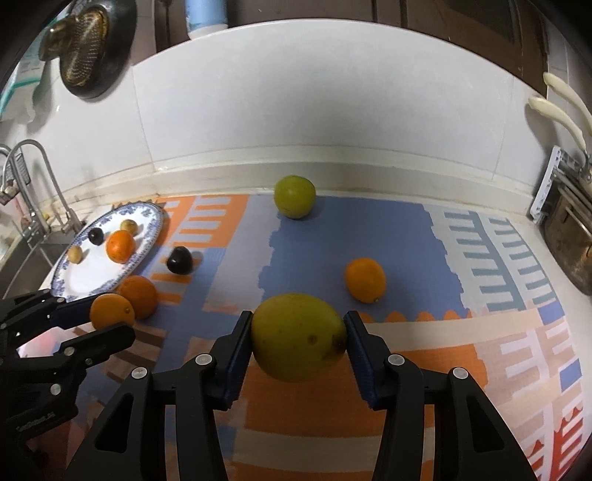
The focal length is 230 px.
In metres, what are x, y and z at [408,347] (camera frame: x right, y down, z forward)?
(0.082, 0.070, 0.148)

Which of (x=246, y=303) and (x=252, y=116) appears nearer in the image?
(x=246, y=303)

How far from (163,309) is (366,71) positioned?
34.7cm

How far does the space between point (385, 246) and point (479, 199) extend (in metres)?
0.233

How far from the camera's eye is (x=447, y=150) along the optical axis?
0.852 feet

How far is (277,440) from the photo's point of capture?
106mm

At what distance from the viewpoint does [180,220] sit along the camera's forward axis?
0.278 meters

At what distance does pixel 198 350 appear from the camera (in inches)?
6.00

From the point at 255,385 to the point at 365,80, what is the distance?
0.336 meters

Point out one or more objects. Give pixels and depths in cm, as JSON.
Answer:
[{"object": "yellow-green citrus", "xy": [298, 337], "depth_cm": 9.2}, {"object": "patterned mat", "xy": [370, 229], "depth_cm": 24.7}, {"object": "green citrus", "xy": [295, 196], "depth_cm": 23.8}]

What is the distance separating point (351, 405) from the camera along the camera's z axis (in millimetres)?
122

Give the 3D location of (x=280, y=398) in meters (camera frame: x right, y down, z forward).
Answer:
(-0.013, 0.094, 0.128)

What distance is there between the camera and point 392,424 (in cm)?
4.6

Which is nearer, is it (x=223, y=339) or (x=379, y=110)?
(x=223, y=339)

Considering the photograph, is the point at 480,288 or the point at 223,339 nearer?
the point at 223,339

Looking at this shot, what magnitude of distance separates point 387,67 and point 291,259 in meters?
0.266

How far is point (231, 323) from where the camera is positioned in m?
0.170

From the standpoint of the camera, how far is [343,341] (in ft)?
0.329
